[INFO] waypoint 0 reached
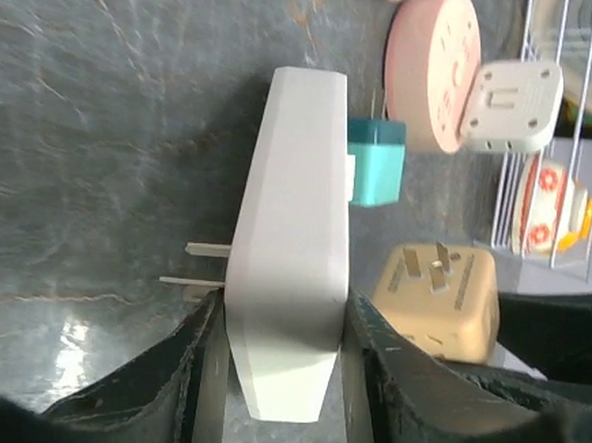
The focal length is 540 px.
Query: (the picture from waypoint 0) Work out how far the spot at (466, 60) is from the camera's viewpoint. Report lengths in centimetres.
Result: 35.7
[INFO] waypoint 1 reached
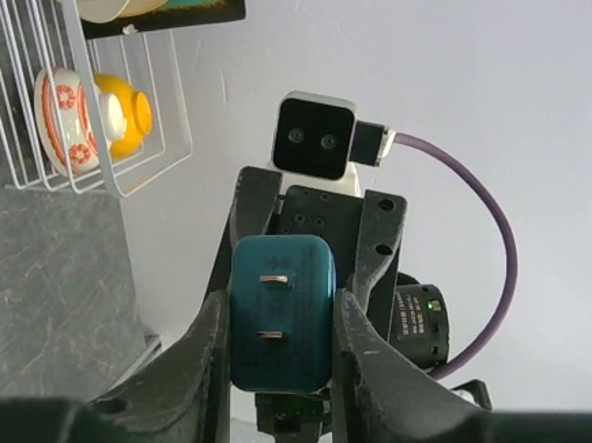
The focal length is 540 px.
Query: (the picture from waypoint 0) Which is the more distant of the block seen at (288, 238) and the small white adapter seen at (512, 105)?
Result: small white adapter
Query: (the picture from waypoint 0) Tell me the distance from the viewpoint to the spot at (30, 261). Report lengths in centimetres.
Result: 15.3
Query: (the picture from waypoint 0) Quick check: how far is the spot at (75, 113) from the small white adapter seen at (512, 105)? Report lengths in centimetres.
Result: 27.7
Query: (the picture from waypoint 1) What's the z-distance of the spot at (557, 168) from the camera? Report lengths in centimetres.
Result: 78.9
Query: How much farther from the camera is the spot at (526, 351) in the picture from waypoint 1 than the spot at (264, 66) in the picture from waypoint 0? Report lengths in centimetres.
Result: 61.5
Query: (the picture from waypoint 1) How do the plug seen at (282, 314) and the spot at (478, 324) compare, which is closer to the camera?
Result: plug seen at (282, 314)
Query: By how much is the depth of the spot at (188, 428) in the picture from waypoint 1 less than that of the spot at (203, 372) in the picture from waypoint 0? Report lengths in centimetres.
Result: 3.2
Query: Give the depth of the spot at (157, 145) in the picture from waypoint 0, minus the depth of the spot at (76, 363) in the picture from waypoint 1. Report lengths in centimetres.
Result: -38.2
